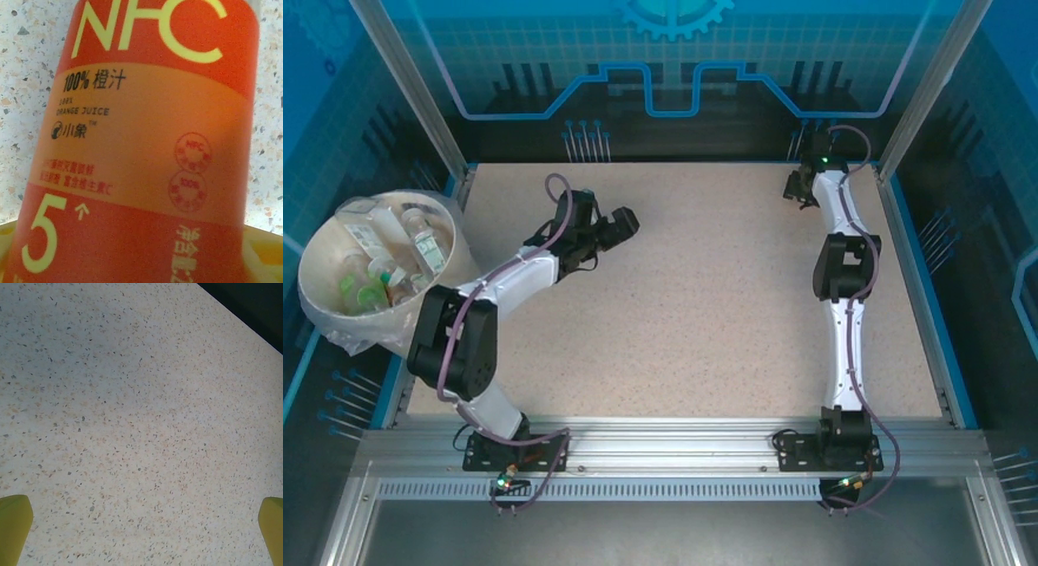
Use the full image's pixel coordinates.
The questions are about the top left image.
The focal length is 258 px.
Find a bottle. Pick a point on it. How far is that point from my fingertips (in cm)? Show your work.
Where the fingertips would meet: at (116, 230), depth ≈ 9.3 cm
Bottle: at (151, 138), depth ≈ 5.7 cm
Forward = object depth - fingertip depth = 5.7 - 9.3 = -3.6 cm
Right of the fingertips ≈ 0.7 cm
Down from the fingertips ≈ -3.4 cm
Distance = √(forward² + right² + down²) = √((-3.6)² + 0.7² + (-3.4)²) = 5.0 cm
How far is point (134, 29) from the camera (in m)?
0.062
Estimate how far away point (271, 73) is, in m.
0.112
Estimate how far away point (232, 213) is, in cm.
6.1
